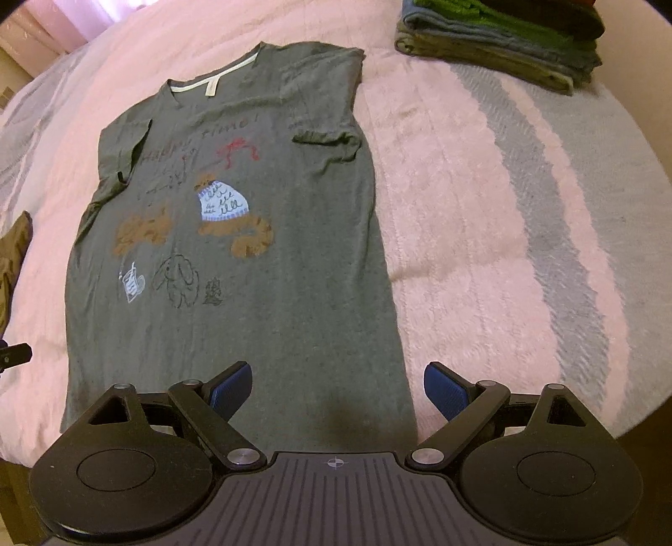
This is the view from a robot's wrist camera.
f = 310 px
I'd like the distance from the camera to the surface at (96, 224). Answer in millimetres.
382

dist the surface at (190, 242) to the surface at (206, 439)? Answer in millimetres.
311

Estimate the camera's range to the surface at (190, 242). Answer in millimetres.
330

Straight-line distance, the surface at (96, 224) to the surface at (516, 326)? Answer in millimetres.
573

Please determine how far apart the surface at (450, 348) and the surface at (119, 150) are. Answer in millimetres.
579

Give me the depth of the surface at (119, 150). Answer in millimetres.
414

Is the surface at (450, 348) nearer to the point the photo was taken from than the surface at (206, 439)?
No

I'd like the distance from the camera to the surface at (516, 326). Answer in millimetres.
251

